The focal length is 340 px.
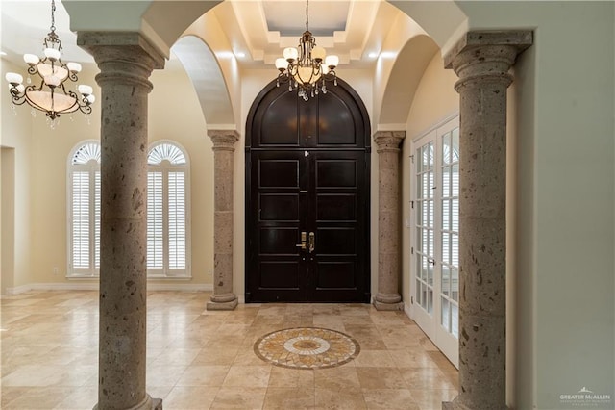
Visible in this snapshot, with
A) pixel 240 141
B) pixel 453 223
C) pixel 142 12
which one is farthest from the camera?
pixel 240 141

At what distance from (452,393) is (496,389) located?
0.96 m

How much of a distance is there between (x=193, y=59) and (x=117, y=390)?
3.72 m

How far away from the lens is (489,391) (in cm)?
216

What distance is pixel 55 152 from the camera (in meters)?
6.71

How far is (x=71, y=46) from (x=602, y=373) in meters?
7.67

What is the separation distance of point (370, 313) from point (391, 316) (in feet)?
1.07

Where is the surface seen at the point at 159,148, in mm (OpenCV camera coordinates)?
(-2944, -1122, 6707)

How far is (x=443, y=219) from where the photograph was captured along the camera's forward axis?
386 cm

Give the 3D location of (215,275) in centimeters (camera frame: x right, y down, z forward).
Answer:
(-149, 114, 545)

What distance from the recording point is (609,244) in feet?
6.71

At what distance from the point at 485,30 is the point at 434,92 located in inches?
81.8

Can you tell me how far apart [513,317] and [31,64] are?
218 inches

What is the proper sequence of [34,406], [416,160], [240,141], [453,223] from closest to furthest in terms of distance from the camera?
[34,406] → [453,223] → [416,160] → [240,141]

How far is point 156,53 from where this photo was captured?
2395 mm

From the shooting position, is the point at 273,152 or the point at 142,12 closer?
the point at 142,12

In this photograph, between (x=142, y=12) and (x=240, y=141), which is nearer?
(x=142, y=12)

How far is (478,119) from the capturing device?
2180 millimetres

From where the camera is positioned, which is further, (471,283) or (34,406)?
(34,406)

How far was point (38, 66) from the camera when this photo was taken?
4051mm

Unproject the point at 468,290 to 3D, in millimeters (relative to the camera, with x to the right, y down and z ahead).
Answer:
(1066, 563, 2227)

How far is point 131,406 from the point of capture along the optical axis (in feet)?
7.21

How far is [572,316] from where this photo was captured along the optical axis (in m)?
2.05
